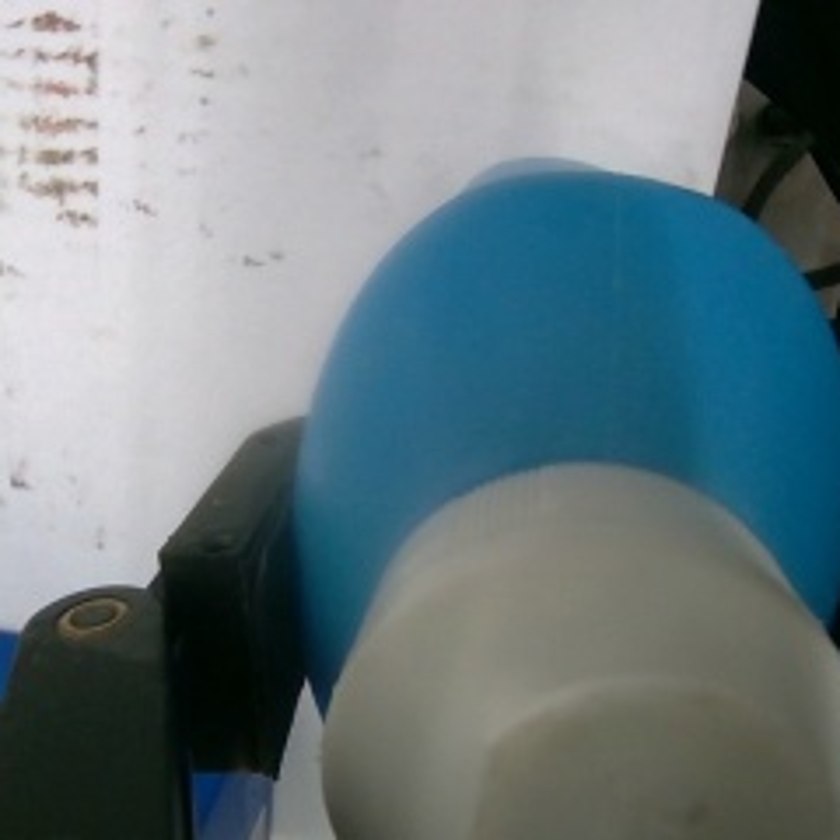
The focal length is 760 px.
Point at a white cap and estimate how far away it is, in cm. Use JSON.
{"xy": [596, 691], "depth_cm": 5.1}
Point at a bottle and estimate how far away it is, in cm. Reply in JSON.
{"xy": [575, 488], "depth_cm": 6.8}
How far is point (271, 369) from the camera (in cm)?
31.6
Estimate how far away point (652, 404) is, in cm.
7.8
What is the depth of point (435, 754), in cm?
5.4
